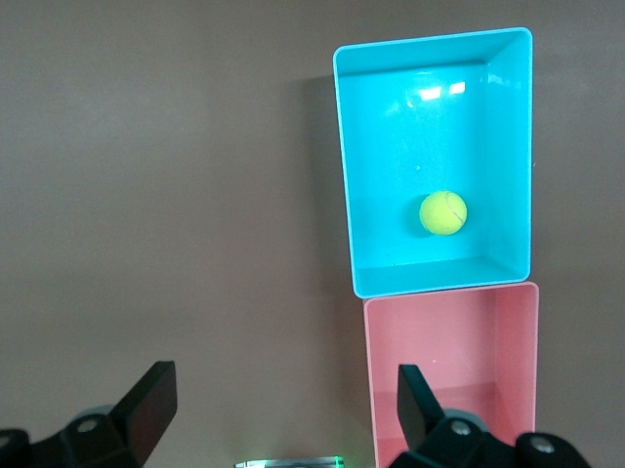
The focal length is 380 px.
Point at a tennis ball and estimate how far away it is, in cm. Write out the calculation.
Location: (443, 209)
Opposite edges: (419, 212), (466, 212)
Size in the image = 466 - 419 = 47 px
True size ~ 6.5 cm
Distance = focal length * true size / size in the image = 380 * 6.5 / 47 = 52.6 cm
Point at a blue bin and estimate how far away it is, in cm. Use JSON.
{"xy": [435, 109], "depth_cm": 55.6}
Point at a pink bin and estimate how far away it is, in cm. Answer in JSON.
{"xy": [470, 338], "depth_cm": 63.0}
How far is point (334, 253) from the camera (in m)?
0.60
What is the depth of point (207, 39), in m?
0.53
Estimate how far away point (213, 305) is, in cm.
61.1
